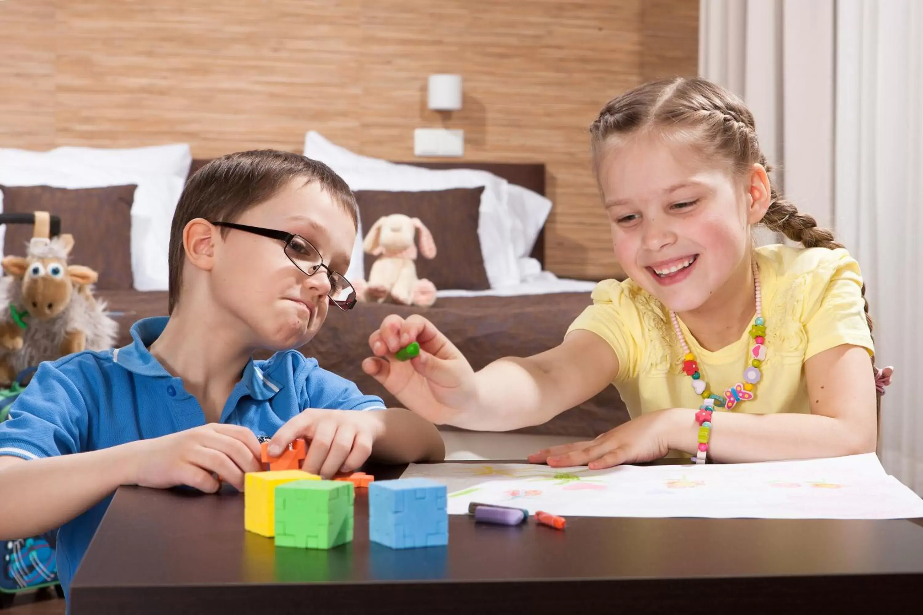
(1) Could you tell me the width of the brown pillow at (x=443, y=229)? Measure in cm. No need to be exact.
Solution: Roughly 38 cm.
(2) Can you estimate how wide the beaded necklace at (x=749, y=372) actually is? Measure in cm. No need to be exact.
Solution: The beaded necklace at (x=749, y=372): about 15 cm.
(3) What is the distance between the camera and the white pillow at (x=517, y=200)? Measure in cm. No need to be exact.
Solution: Maybe 389 cm.
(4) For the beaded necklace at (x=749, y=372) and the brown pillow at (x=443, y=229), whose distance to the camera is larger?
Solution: The brown pillow is the more distant one.
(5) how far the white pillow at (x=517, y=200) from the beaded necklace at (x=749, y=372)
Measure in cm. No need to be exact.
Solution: 193 cm
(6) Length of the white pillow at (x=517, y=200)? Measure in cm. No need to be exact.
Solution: About 66 cm.
